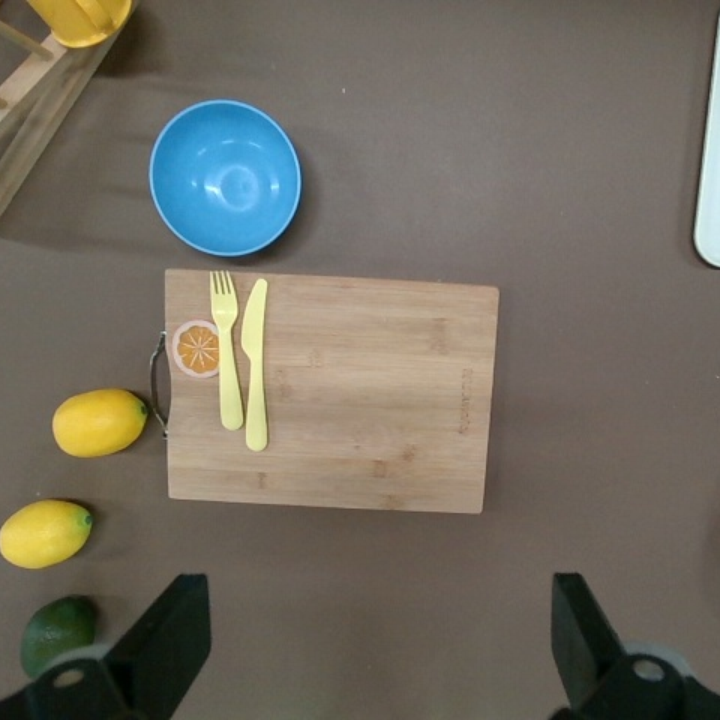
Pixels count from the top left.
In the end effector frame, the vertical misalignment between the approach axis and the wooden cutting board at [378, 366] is 0.024 m up.
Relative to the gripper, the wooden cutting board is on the left.
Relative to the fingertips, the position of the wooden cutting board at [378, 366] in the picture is higher.
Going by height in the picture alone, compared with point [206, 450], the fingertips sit lower.
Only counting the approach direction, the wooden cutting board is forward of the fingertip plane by 0.427 m.
